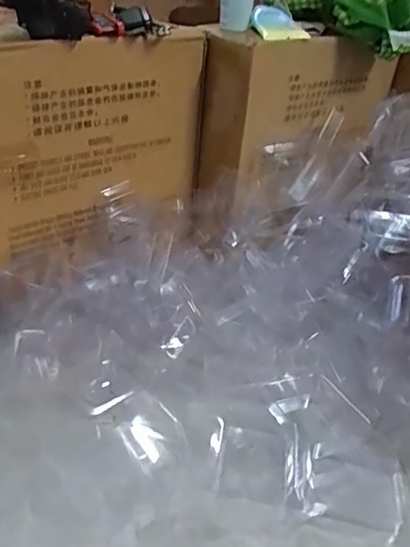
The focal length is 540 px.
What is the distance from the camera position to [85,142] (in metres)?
0.59

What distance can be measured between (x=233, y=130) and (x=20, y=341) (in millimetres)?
345

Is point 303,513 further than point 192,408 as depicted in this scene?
No

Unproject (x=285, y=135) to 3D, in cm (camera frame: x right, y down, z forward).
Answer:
(10.1, -17.4, 68.6)

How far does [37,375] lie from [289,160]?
0.42 metres

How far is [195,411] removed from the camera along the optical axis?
1.624 ft

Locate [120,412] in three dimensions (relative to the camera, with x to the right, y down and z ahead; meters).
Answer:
(-0.077, 0.126, 0.487)

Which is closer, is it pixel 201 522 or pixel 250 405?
pixel 201 522

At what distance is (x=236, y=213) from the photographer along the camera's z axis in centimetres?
63.6

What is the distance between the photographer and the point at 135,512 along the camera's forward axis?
40.1 centimetres

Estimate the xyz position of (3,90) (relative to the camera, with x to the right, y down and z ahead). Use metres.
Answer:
(-0.199, -0.180, 0.520)

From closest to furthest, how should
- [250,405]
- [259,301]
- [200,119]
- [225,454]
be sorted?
[225,454]
[250,405]
[259,301]
[200,119]

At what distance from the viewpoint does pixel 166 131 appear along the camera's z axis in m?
0.65

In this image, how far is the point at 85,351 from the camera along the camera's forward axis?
53.3cm

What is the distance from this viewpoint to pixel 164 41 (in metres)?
0.58

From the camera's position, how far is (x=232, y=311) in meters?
0.61

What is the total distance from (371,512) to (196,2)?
73.8cm

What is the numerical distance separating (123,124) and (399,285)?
35.2 centimetres

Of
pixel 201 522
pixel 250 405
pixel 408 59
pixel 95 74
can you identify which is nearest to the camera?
pixel 201 522

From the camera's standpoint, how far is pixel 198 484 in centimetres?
42.8

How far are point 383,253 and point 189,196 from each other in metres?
0.25

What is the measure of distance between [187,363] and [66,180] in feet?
0.80

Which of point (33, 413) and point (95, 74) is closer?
point (33, 413)
